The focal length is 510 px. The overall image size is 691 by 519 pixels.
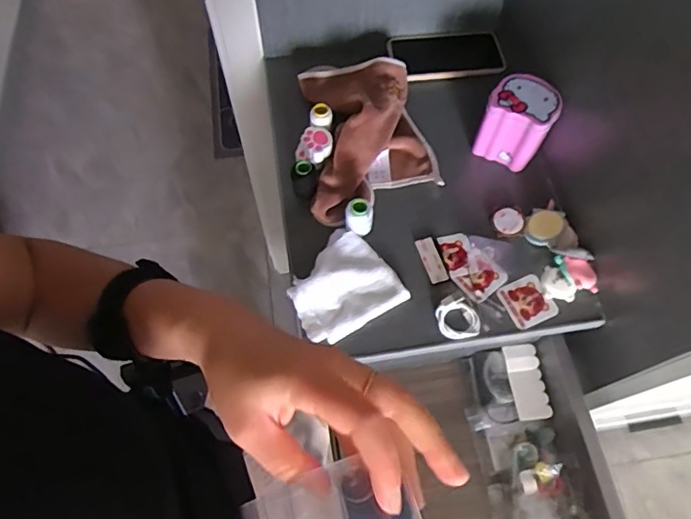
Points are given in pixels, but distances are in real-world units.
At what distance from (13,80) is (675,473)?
182.2 cm

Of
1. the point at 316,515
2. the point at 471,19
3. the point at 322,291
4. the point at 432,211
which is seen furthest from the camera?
the point at 471,19

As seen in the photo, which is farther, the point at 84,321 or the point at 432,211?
the point at 432,211

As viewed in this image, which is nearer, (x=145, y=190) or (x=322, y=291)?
(x=322, y=291)

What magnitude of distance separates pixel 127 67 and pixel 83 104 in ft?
0.50

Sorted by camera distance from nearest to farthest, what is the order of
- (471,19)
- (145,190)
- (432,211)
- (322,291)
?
(322,291), (432,211), (471,19), (145,190)

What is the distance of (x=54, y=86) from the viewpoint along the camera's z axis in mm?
1273

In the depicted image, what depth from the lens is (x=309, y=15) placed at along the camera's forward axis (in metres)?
0.68

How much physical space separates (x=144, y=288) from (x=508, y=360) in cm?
48.4

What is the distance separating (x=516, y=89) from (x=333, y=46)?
26.8 cm

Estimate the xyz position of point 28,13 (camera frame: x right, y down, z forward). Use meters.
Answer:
(-0.799, -0.620, 1.279)

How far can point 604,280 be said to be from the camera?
0.58 meters

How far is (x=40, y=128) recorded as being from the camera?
125.6cm

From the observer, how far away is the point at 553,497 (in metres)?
0.59

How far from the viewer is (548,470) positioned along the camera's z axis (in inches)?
23.14

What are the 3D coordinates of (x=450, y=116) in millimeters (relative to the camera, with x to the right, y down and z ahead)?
(146, -198, 703)

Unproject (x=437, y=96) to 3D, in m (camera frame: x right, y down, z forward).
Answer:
(0.128, -0.227, 0.705)

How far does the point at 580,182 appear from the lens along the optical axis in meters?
0.61

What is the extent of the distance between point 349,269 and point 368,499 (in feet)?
1.11

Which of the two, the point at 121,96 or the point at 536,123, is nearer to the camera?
the point at 536,123

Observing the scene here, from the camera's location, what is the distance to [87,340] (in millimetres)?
318

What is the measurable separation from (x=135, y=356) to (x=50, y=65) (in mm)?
1245

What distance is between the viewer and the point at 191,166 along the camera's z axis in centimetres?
137.7
